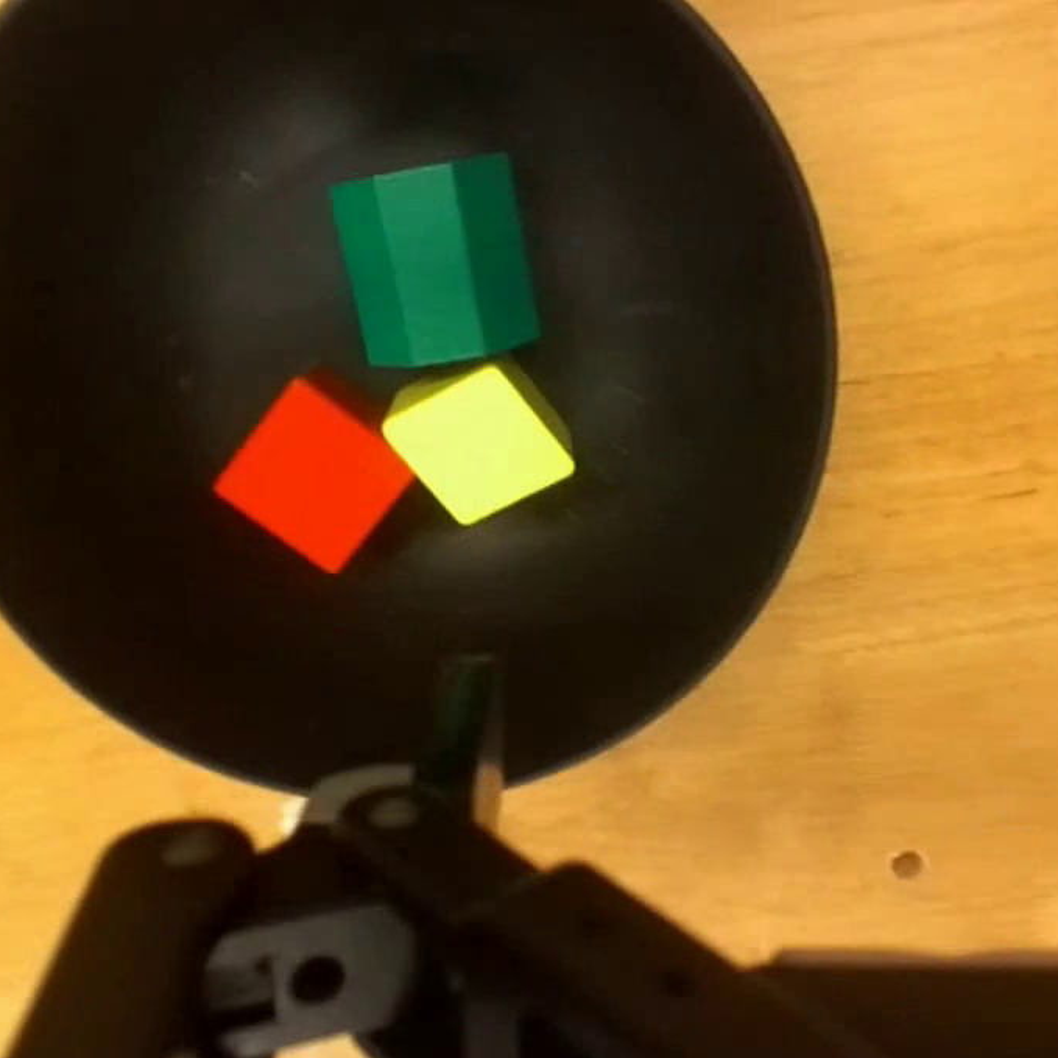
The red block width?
about 34 mm
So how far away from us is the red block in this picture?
about 255 mm
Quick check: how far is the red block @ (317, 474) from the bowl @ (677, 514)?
about 81 mm
